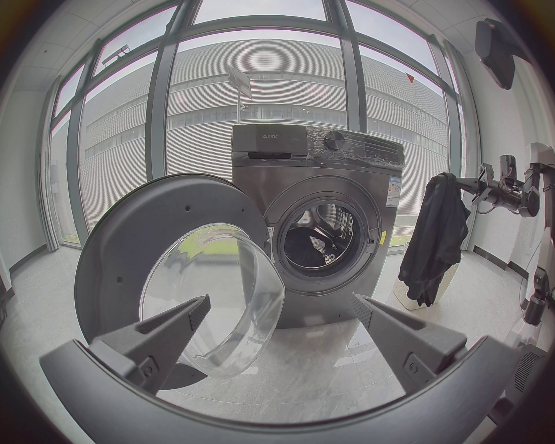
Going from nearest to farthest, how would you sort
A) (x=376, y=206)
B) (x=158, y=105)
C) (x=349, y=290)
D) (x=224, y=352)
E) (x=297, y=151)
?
(x=224, y=352) → (x=297, y=151) → (x=376, y=206) → (x=349, y=290) → (x=158, y=105)

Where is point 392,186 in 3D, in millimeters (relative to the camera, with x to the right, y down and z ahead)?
(408, -120, 443)

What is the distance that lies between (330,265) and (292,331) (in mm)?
367

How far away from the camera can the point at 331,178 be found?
429mm

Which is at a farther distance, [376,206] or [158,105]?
[158,105]

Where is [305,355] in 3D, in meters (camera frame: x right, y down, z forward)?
(0.118, 0.562, 0.491)

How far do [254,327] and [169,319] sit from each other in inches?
12.81

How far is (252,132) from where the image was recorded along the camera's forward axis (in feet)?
1.226

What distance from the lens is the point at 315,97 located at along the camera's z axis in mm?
905

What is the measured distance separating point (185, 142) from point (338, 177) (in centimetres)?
109.4

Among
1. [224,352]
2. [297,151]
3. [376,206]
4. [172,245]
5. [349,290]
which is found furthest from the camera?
[349,290]

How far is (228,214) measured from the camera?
0.892 ft

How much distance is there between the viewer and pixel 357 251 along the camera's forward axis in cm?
51.8

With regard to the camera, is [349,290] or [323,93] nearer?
[349,290]

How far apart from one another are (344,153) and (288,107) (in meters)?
0.819

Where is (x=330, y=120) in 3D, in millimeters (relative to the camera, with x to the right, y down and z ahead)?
(394, -747, 959)

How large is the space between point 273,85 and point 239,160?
953 millimetres

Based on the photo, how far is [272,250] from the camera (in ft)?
1.611

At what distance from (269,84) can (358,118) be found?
0.685 m

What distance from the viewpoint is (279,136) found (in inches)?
14.94

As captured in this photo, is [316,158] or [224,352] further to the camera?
[316,158]

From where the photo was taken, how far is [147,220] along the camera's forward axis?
0.144 meters

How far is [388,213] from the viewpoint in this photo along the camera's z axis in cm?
47.2
